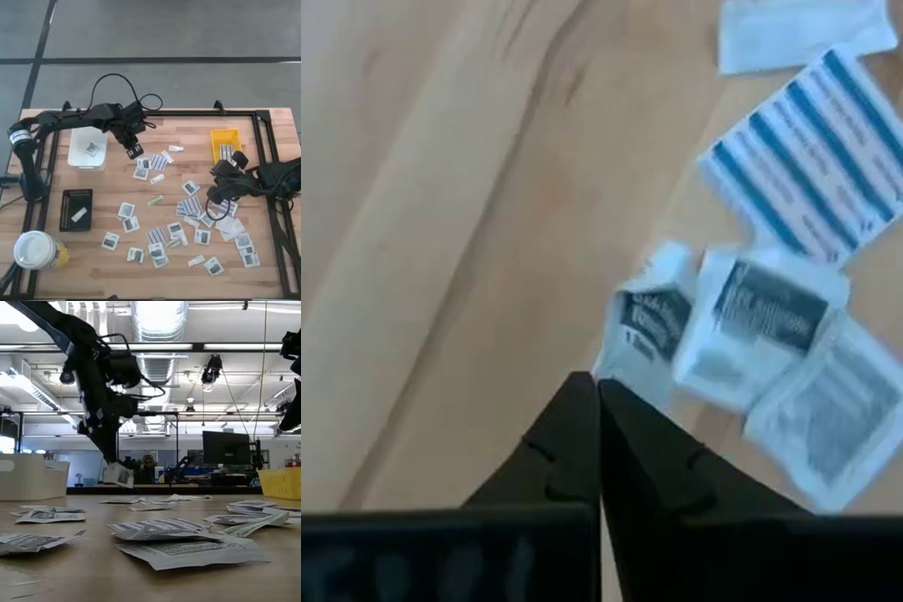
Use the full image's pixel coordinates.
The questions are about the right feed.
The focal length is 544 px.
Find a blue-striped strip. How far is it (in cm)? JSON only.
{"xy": [824, 133], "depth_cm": 18.1}
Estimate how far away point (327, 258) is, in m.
0.175
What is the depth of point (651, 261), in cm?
18.0
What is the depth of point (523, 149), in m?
0.177
